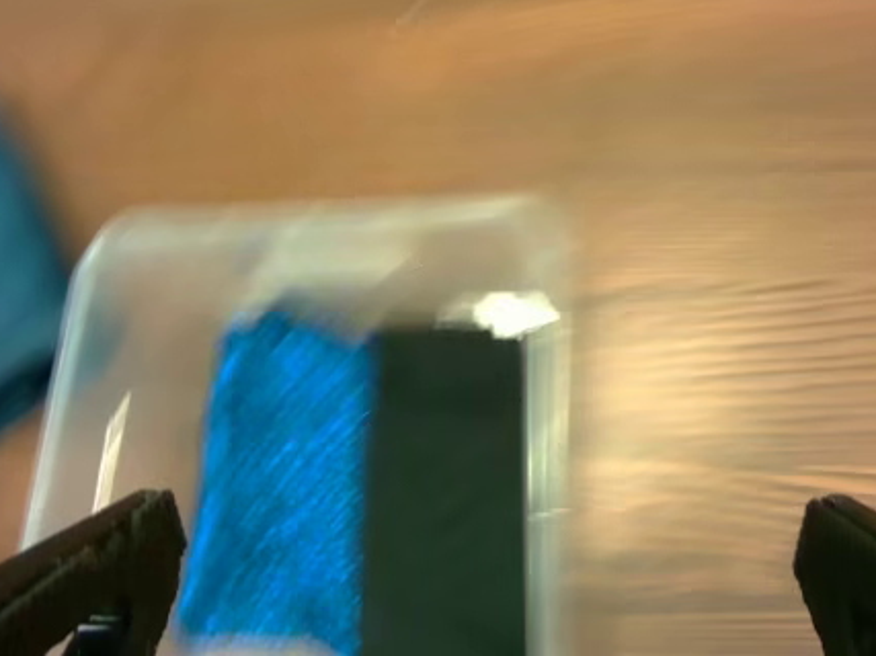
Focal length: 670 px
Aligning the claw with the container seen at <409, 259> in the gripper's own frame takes 1.9 inches to the left and 3.1 inches down.
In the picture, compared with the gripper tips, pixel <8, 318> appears higher.
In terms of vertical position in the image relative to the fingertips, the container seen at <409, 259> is further up.
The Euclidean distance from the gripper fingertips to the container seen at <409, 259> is 12.0 inches.
